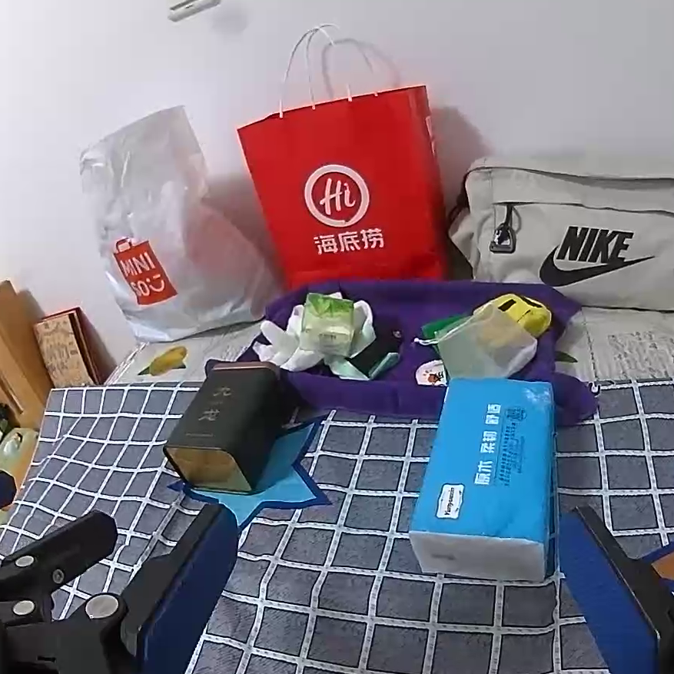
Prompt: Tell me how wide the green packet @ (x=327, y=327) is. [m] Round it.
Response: It measures about 0.06 m.

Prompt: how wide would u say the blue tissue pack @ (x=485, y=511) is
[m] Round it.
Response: It's about 0.09 m across.

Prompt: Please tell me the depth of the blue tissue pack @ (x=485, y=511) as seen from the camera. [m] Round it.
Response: It's roughly 0.29 m from the lens.

